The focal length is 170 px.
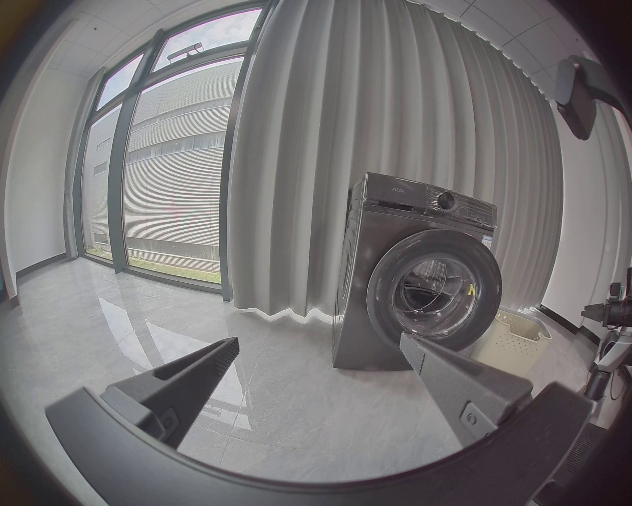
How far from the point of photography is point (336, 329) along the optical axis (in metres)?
0.779

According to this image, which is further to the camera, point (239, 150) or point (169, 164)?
point (169, 164)

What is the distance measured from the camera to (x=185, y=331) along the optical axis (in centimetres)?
78.6

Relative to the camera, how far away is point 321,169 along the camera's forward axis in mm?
851

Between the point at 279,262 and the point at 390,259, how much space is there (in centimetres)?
63.7

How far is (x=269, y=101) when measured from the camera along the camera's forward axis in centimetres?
74.8

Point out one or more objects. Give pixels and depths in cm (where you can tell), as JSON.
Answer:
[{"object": "louvred bldg", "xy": [185, 132], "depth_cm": 99.3}, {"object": "tall dark-framed window", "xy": [165, 172]}]

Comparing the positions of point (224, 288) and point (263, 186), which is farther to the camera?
point (224, 288)

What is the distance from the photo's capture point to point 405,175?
0.900 meters

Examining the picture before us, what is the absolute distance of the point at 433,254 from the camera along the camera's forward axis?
21.45 inches

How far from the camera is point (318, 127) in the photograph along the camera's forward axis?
0.772 metres

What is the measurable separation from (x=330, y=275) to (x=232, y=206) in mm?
696

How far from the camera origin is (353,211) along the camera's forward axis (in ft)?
2.278

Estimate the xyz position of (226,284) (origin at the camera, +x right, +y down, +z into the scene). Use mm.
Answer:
(-623, 226, 1112)

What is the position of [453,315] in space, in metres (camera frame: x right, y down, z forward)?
(0.601, 0.275, 0.593)

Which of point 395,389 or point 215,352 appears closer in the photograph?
point 215,352

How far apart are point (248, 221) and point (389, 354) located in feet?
3.278

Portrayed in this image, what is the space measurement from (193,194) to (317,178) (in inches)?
39.61
